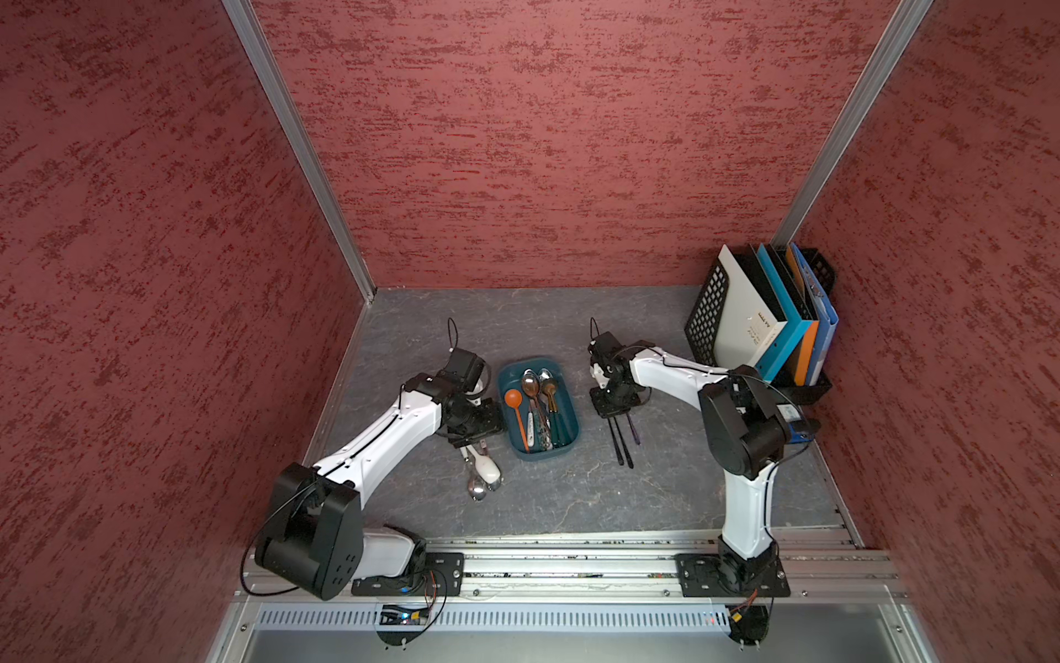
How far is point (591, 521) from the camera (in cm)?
82.0
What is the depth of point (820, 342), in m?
0.814
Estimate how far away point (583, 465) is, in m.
0.893
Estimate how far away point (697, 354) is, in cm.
107.5
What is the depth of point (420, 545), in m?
0.671
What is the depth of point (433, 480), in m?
0.869
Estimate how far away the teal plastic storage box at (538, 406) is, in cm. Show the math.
Endpoints: (527, 356), (548, 455)
Actual size ~ 23.8 cm
Size in the image = sqrt((548 - 527)**2 + (455 - 356)**2) = 101 px
Focal length ~ 400 px
Distance = focal length * actual size / size in the image = 400 * 23.8 / 101 = 94.3 cm
